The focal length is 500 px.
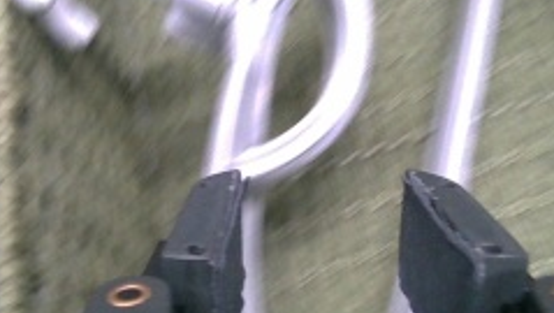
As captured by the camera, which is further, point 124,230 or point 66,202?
point 124,230

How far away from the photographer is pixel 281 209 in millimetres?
235

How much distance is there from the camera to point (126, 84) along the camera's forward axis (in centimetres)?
27.3

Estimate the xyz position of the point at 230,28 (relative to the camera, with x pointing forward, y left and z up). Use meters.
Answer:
(0.205, 0.019, 0.051)

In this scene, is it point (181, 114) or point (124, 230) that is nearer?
point (124, 230)

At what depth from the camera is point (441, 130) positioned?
0.781 feet

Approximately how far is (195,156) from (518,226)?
0.152 m

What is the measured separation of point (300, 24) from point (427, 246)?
0.208 m

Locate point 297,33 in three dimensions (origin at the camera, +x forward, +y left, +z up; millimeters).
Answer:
(274, -11, 66)

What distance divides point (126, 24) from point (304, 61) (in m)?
0.109

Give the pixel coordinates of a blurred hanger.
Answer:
(334, 54)

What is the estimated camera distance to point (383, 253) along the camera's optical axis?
0.721 feet

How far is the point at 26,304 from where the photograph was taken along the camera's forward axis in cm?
11.7

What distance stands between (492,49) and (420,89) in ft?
0.137

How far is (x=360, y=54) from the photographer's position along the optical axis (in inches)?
8.51

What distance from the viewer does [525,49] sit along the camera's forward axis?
25.1 centimetres

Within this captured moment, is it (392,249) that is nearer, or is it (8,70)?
(8,70)

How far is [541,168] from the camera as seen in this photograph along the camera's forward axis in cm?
22.5
